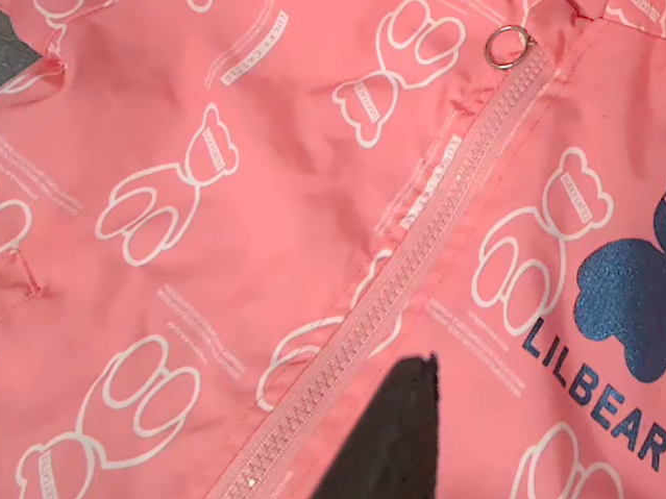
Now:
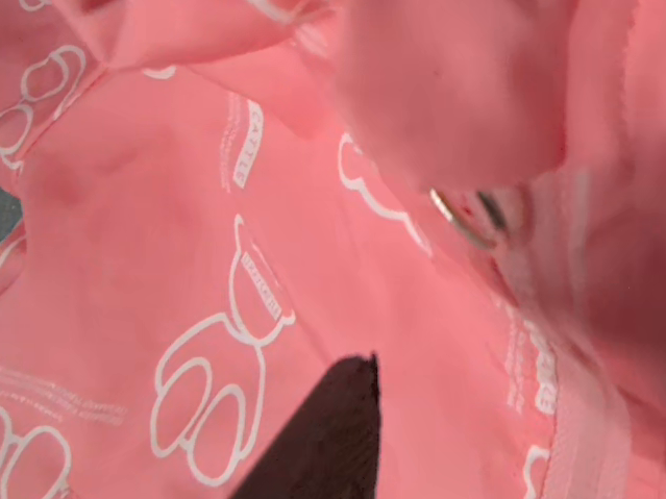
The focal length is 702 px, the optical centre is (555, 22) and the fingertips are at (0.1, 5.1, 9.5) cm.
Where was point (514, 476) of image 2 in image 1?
[363, 266]
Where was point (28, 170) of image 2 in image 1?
[73, 32]
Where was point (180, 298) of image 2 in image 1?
[154, 145]
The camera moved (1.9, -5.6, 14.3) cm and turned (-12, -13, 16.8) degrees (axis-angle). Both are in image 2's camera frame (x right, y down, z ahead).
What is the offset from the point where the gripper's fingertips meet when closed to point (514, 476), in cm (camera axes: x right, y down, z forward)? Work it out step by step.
In image 1: (363, 266)
Lens distortion: small
Without the rotation = (363, 266) rotated by (12, 13, -16.8) degrees = (582, 126)
Shift in y = 126 − 476 = -350 px
Pixels from centre = 126 − 22 = 104 px
Depth = (focal length × move down − pixels from centre × move ahead) / shift = (702 × (-5.6) − 104 × 14.3) / (-350) = (-3931.2 − 1487.2) / (-350) = -5418.4 / (-350) = 15.5 cm
Right of the camera ≈ -0.9 cm
Down from the camera ≈ 9.4 cm
From the fingertips = (right, down, depth) − fingertips = (-0.9, 9.4, 15.5) − (0.1, 5.1, 9.5) = (-1.0, 4.3, 6.0) cm
If I closed now, would that point be between the fingertips? no
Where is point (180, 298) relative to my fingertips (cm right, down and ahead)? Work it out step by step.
In image 1: (154, 145)
Lens distortion: small
Without the rotation = (154, 145) rotated by (12, 13, -16.8) degrees = (375, 70)
Shift in y = 70 − 298 = -228 px
Pixels from centre = 70 − 22 = 48 px
Depth = (focal length × move down − pixels from centre × move ahead) / shift = (702 × (-5.6) − 48 × 14.3) / (-228) = (-3931.2 − 686.4) / (-228) = -4617.6 / (-228) = 20.3 cm
Right of the camera ≈ -10.8 cm
Down from the camera ≈ 7.5 cm
From the fingertips = (right, down, depth) − fingertips = (-10.8, 7.5, 20.3) − (0.1, 5.1, 9.5) = (-10.9, 2.4, 10.8) cm
If I closed now, would that point be between the fingertips? no
